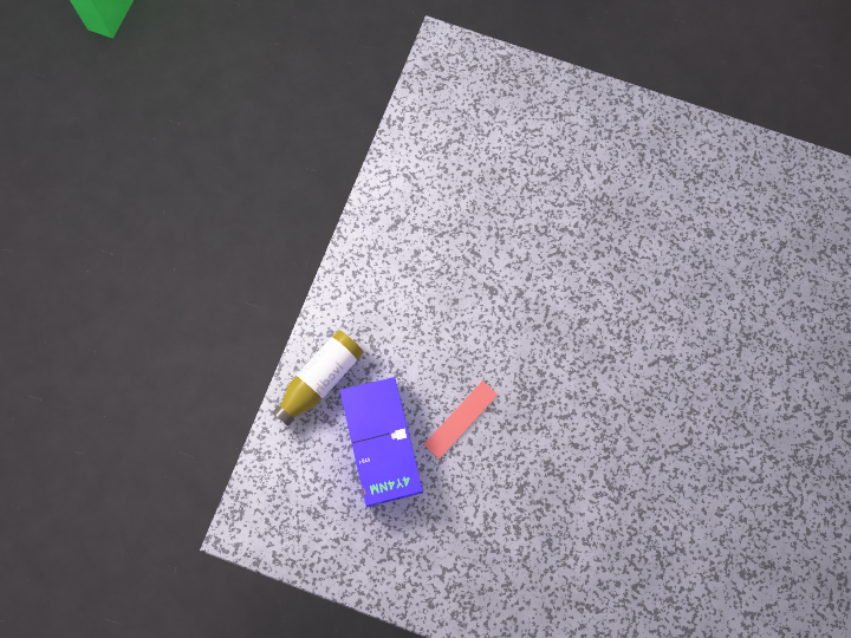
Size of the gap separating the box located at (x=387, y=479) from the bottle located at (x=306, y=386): 1.3 cm
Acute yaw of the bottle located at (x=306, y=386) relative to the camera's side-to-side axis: 50°
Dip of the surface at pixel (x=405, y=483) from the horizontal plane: 0°
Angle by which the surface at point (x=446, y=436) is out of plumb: 90°
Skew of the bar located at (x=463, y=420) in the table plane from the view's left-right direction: 47°
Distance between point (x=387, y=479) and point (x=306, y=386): 16.7 cm
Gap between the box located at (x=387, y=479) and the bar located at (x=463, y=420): 1.8 cm
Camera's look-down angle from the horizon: 75°
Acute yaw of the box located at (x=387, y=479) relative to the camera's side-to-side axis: 76°
